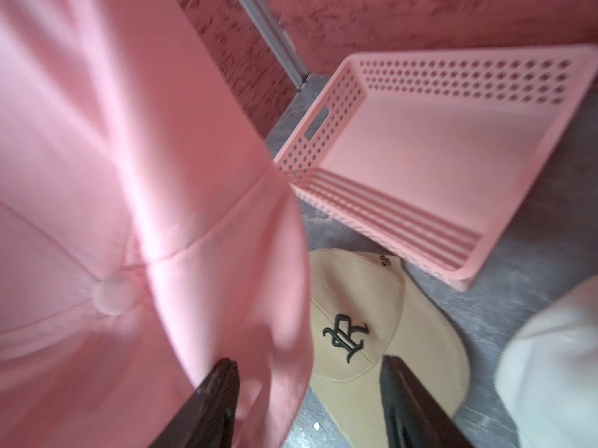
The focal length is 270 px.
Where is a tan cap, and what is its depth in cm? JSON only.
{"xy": [372, 316], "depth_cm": 30.3}
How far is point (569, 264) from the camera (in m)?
0.268
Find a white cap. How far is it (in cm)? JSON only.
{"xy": [595, 379], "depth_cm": 16.1}
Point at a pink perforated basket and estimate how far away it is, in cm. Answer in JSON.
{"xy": [421, 143], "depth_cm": 41.7}
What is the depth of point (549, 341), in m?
0.197
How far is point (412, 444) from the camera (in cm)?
6.6
